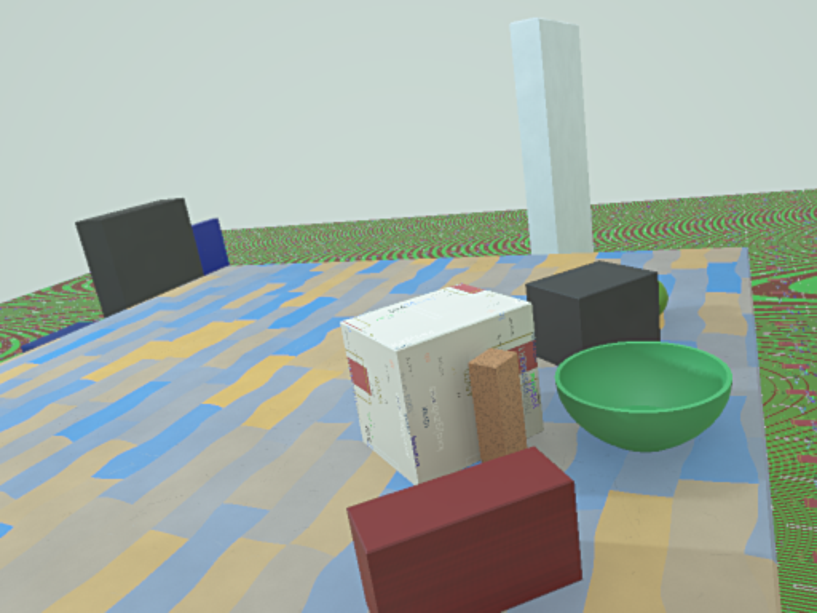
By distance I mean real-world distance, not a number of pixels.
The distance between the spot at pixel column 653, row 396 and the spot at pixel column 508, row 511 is 199 mm.
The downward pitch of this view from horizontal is 17°.
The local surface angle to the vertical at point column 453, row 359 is 0°.
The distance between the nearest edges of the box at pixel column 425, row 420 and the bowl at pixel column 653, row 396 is 10 mm.
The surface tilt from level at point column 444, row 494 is 0°.
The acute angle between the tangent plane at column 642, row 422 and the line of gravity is 9°.
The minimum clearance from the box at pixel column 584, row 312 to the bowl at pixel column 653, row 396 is 38 mm.
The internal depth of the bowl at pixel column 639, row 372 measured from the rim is 36 mm.
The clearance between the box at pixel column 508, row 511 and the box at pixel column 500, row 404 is 58 mm.
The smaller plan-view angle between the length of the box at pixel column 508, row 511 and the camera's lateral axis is 19°.
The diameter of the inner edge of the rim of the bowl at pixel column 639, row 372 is 95 mm.
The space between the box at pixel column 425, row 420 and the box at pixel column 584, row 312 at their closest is 74 mm.
